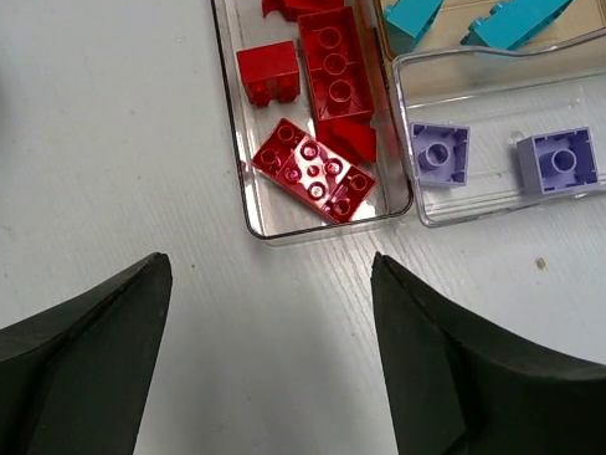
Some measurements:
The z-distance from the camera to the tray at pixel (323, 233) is 272 mm.
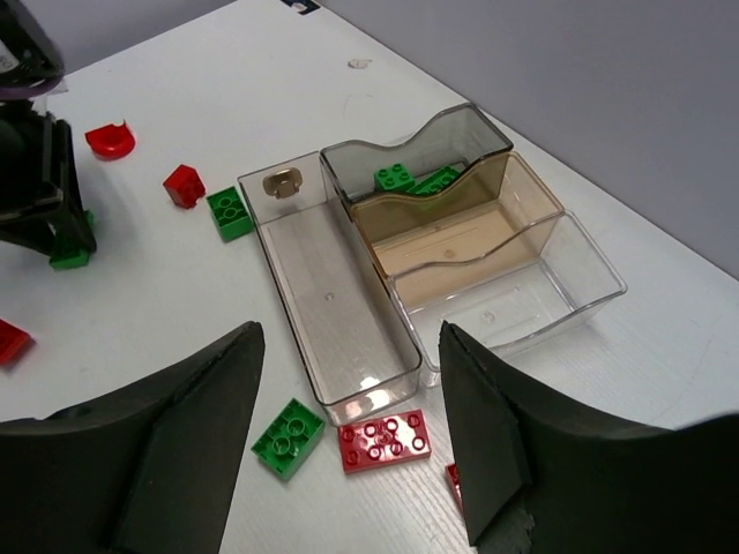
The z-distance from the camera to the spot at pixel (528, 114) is 485 mm.
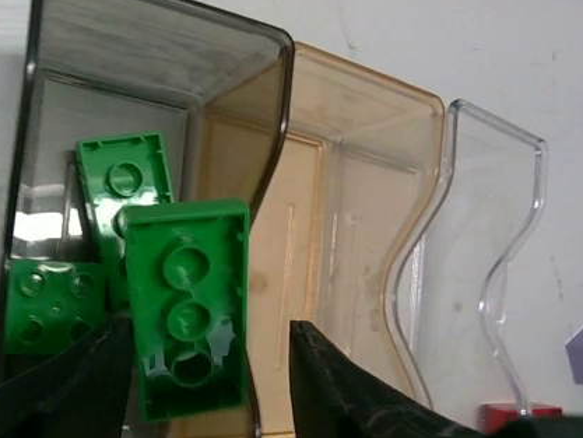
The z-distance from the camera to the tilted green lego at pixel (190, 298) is 161 mm.
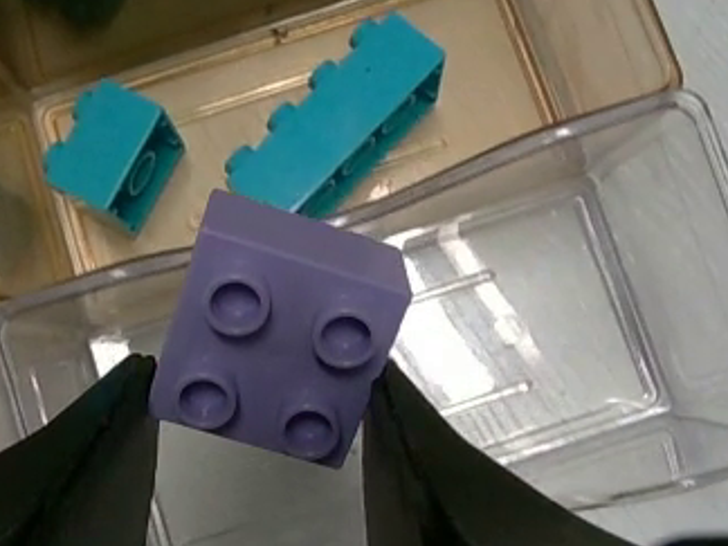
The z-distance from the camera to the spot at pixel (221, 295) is 128 mm.
